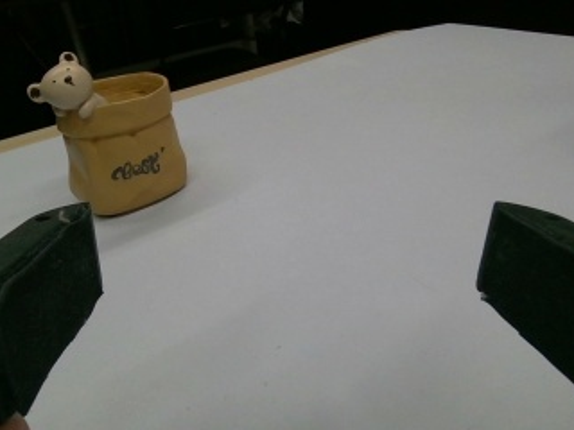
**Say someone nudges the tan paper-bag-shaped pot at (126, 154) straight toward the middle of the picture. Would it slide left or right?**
right

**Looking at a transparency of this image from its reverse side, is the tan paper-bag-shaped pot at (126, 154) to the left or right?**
right

